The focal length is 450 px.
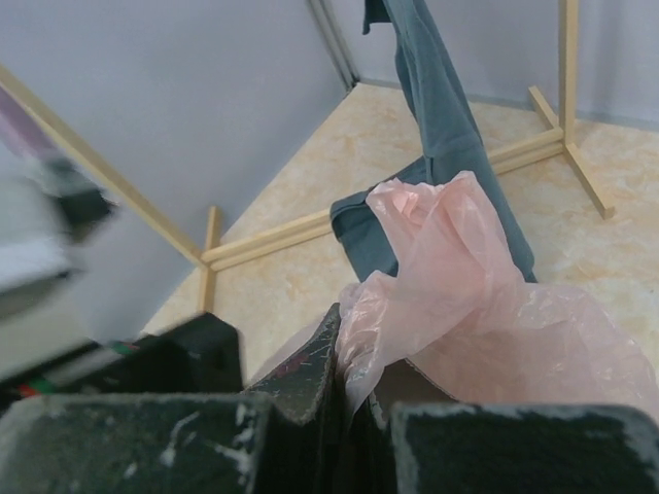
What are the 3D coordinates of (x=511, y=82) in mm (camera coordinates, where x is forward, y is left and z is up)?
(716, -302, 272)

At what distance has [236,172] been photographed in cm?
86.5

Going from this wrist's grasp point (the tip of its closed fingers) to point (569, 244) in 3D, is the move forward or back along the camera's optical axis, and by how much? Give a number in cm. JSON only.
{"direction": "forward", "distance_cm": 39.2}

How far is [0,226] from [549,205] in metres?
0.61

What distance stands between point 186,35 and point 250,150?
0.744 ft

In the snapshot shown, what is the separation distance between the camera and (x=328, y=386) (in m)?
0.09

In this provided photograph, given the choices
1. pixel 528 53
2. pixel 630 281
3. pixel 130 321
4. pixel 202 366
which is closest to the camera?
pixel 202 366

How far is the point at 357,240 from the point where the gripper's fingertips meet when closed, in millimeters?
531

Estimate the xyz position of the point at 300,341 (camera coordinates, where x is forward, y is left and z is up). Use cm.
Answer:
(59.2, 3.8, -12.5)

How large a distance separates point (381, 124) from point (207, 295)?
438 millimetres

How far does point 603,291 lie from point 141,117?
27.20 inches

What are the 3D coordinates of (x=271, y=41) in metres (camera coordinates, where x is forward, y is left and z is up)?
(0.825, 0.105, 0.376)

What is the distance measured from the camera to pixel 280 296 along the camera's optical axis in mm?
684

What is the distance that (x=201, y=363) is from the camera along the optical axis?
0.15m

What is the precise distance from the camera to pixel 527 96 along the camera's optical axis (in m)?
0.71

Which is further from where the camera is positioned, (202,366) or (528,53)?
(528,53)

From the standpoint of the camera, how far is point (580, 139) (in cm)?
62.6

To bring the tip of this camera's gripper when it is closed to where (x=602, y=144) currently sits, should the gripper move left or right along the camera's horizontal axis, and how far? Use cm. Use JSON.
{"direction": "right", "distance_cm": 38.3}

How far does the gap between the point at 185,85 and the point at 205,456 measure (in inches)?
31.23

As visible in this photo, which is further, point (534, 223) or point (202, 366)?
point (534, 223)

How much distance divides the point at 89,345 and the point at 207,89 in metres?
0.70

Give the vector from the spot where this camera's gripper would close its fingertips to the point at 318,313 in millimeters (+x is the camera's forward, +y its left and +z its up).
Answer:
(489, 21, -73)

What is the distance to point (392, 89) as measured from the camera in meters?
0.88

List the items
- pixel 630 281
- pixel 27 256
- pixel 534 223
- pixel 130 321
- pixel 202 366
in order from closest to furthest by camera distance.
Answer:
pixel 27 256, pixel 202 366, pixel 630 281, pixel 534 223, pixel 130 321

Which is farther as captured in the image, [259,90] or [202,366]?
[259,90]

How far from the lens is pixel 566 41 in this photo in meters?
0.49

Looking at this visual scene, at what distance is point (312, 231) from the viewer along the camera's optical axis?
71.5 centimetres
